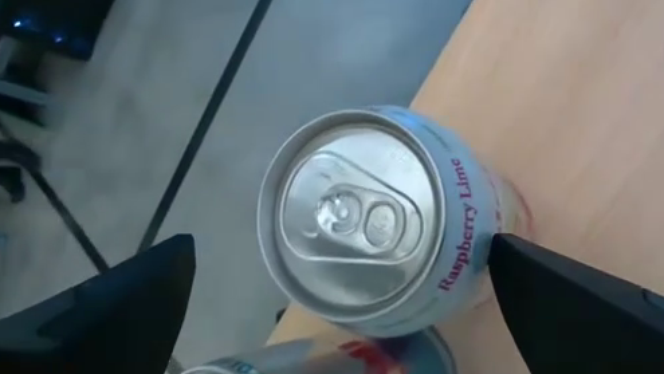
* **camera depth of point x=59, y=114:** 247.9 centimetres
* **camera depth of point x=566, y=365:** 8.6 centimetres
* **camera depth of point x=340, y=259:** 11.5 centimetres
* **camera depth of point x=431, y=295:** 10.9 centimetres
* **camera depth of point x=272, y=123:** 143.6 centimetres
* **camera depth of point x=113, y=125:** 208.7 centimetres
